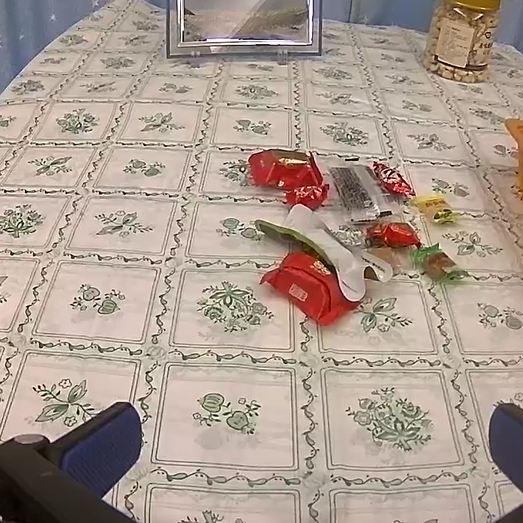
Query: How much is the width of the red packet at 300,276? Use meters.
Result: Around 0.035 m.
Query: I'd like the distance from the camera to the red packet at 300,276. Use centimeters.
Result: Around 38.0 cm.
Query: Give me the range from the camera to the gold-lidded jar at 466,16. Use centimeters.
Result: Around 68.2 cm.
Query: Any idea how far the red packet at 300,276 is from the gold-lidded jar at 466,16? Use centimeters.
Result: Around 53.5 cm.
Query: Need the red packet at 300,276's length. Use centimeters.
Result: Around 5.8 cm.
